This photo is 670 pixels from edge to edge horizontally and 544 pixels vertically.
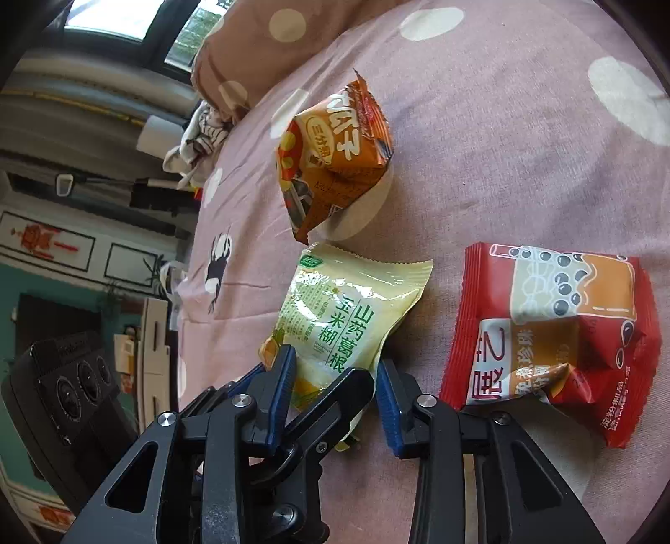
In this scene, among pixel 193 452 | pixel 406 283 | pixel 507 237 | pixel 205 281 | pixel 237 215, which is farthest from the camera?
pixel 205 281

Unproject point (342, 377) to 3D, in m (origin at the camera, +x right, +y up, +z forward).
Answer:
(0.004, -0.037, 0.099)

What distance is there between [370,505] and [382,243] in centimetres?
13.8

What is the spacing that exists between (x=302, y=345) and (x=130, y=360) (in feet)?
7.203

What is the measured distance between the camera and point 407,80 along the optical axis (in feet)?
0.447

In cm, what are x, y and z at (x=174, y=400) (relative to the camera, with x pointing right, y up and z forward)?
(-124.4, -89.4, 160.1)

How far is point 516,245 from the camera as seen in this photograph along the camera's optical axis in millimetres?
82

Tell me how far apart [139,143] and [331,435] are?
3.770 ft

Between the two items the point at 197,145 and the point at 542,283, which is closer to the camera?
the point at 542,283

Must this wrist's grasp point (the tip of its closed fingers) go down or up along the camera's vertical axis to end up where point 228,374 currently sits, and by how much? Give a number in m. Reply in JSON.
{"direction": "down", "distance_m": 0.045}

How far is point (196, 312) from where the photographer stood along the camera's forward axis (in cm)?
29.6

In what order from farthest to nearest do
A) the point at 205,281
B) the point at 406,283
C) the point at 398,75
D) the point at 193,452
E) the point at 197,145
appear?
the point at 197,145, the point at 205,281, the point at 398,75, the point at 406,283, the point at 193,452

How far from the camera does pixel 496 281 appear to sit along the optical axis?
7.5 centimetres

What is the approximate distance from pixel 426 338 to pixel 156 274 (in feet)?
7.873

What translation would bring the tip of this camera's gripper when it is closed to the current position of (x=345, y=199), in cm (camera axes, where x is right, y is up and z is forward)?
(0.6, 8.7, 1.5)

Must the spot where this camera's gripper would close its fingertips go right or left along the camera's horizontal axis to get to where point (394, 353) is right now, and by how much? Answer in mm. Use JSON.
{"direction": "right", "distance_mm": 26}

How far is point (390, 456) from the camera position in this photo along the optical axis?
3.86 inches

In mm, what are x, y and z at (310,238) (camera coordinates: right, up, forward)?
(-15, 32, 174)

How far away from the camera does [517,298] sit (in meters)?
0.065

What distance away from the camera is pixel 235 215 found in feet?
0.911

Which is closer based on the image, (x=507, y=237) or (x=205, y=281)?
(x=507, y=237)

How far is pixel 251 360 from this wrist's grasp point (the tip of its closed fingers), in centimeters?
9.8

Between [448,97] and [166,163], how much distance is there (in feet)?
2.030

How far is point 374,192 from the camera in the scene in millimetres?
142

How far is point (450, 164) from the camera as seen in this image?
0.109 meters

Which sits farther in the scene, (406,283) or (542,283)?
(406,283)

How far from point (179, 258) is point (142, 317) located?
663mm
